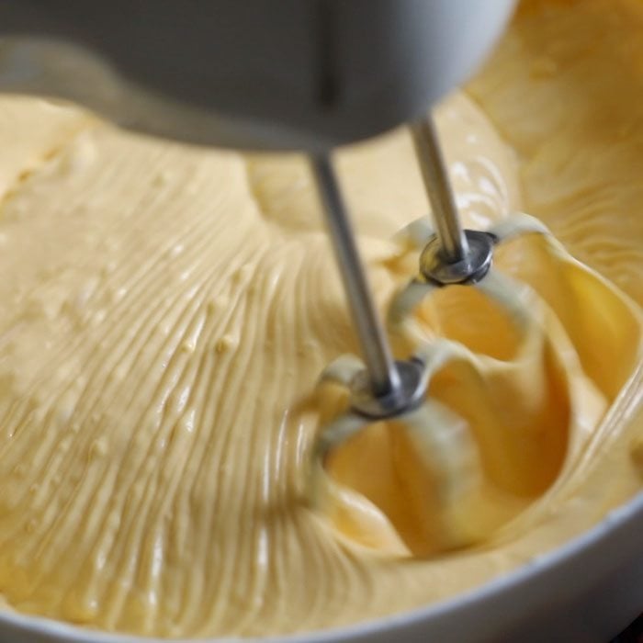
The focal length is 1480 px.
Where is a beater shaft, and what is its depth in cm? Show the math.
Pixel: (355, 283)
Edge pixels: (318, 156), (388, 395)
Size in pixels = sqrt((388 - 318)^2 + (395 - 156)^2) = 249 px
Real size: about 7.0 cm
Depth = focal length * real size / size in pixels = 1480 * 7.0 / 249 = 41.6 cm
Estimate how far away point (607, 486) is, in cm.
45.6
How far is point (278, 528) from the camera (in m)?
0.471
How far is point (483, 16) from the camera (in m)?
0.351
